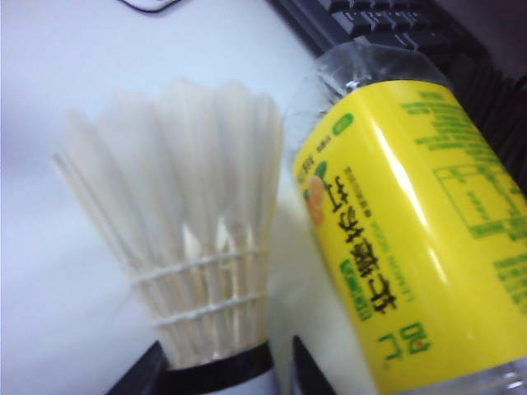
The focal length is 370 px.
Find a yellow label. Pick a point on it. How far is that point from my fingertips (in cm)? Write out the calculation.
Where the fingertips would meet: pixel (233, 342), depth ≈ 9.6 cm
Yellow label: pixel (411, 206), depth ≈ 10.0 cm
Ahead = object depth - fingertip depth = 10.0 - 9.6 = 0.4 cm
Right of the fingertips ≈ 4.7 cm
Down from the fingertips ≈ -3.5 cm
Straight-line distance = sqrt(ahead^2 + right^2 + down^2) = sqrt(0.4^2 + 4.7^2 + (-3.5)^2) = 5.9 cm
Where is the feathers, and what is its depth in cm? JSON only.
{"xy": [185, 248], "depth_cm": 8.4}
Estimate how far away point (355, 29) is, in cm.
19.8
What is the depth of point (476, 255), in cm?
9.1
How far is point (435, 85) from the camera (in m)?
0.128
